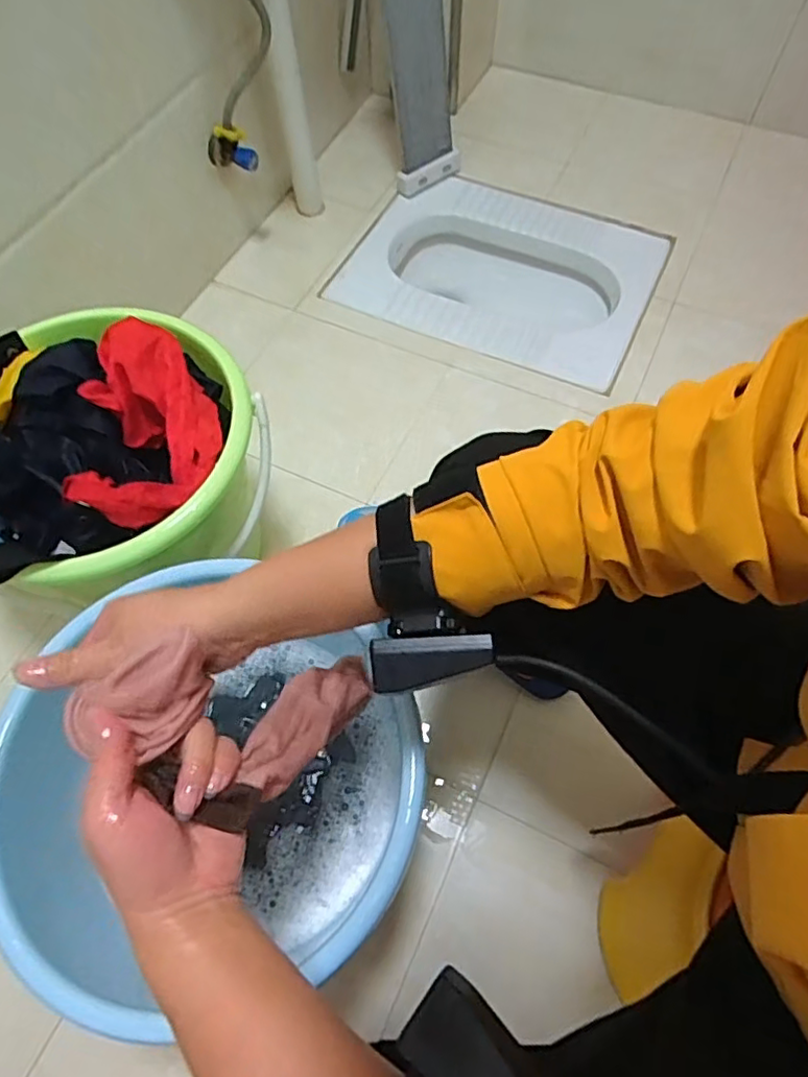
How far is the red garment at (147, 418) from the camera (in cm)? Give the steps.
Endpoints: (134, 317), (134, 531)
True size ≈ 21.9 cm
Size in pixels = 531 - 317 = 214 px
Focal length ≈ 620 px
Depth = focal length × true size / size in pixels = 620 × 21.9 / 214 = 63.4 cm
